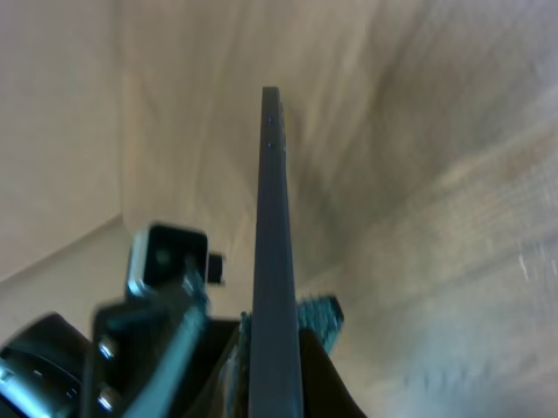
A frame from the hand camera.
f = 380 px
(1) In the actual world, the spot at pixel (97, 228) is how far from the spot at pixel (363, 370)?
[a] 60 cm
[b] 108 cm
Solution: a
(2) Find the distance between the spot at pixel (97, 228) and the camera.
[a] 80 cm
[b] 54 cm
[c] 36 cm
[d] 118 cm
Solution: a
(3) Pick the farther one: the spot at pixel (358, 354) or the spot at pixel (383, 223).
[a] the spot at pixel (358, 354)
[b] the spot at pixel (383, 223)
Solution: a
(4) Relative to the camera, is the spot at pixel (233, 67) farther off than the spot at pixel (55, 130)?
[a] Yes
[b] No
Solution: b
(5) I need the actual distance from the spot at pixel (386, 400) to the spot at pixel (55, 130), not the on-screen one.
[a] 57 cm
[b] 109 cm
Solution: a
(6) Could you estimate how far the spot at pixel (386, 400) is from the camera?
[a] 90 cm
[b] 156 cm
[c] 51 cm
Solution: c
